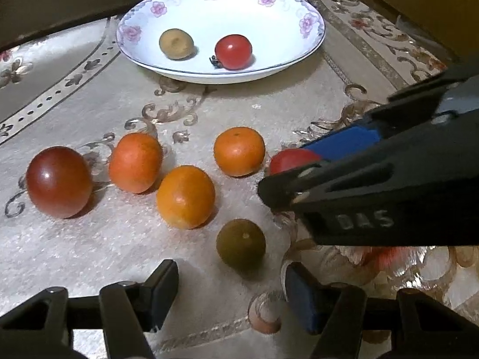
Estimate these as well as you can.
For the patterned cloth @ (7, 261) to come late in a sideways sweep across the picture, which side should the sweep start on, left or right?
(A) right (B) left
(A) right
If y counts upward from the bottom of the image, does min(y of the small brown fruit @ (177, 43), y of the greenish-brown fruit @ (241, 245)) equal the y of the small brown fruit @ (177, 43)?
(A) yes (B) no
(B) no
If the image were mistakenly rotated a full 360 degrees, which side of centre would the dark red tomato @ (58, 182) land on, left or right?
(A) right (B) left
(B) left
Sorting the dark red tomato @ (58, 182) and the greenish-brown fruit @ (241, 245) by pixel x in ascending order, which comes first, the dark red tomato @ (58, 182) or the greenish-brown fruit @ (241, 245)?
(A) the greenish-brown fruit (B) the dark red tomato
(B) the dark red tomato
Assuming grippers parked at each side edge of the image and the closer one picks things up, will the right gripper pick up the patterned cloth @ (7, 261)?
(A) yes (B) no
(B) no
